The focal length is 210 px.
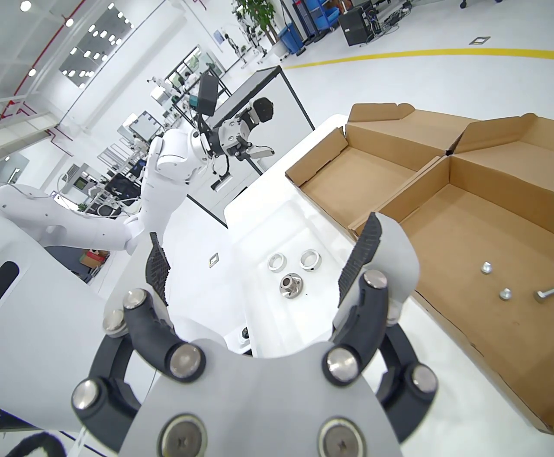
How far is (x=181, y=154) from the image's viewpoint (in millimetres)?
456

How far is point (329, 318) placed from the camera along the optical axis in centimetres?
37.2

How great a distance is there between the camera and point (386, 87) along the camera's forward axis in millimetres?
1882

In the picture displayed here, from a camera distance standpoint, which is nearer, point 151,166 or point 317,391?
point 317,391

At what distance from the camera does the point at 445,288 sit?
0.957 feet

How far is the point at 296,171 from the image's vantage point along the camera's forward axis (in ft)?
2.06

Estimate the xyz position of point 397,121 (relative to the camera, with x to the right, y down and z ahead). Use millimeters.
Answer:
(407, -308, 603)

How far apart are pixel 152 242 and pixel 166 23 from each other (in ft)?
21.22

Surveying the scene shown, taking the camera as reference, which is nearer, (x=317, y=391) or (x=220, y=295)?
(x=317, y=391)

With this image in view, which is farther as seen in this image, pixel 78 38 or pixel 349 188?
pixel 78 38

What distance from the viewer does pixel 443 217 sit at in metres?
0.35

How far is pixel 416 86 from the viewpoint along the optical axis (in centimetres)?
164.2

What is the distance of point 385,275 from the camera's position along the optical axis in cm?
8.2

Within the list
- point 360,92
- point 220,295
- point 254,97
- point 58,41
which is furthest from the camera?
point 58,41

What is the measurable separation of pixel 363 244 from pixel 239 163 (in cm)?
101.5

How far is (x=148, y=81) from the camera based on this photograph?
4784 mm

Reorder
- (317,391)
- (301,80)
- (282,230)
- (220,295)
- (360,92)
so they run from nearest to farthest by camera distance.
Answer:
(317,391) → (282,230) → (220,295) → (360,92) → (301,80)

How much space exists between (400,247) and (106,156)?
6.58 metres

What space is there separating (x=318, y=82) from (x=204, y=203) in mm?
2925

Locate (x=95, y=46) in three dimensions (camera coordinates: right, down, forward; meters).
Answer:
(-3.699, -3.914, 4.266)

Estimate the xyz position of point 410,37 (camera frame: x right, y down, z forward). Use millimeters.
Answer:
(1686, -2117, 2129)

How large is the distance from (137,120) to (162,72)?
4.153 feet

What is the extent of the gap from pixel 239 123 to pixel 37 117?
700.3 cm
